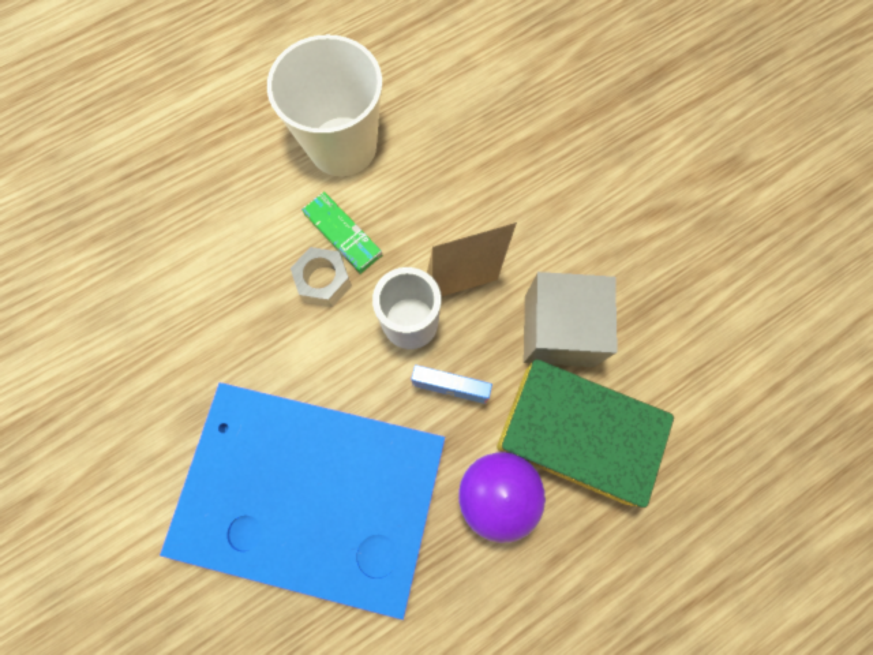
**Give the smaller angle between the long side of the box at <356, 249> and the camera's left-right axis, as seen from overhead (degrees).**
47°

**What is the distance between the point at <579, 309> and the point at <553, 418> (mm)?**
75 mm

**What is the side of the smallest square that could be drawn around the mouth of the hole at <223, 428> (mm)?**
7 mm

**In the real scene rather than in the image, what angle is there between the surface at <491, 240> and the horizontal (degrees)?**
90°

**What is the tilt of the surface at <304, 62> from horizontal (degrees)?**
81°

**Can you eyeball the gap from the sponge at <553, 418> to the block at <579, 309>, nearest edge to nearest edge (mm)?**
4 mm

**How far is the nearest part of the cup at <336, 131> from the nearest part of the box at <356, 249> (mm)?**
19 mm

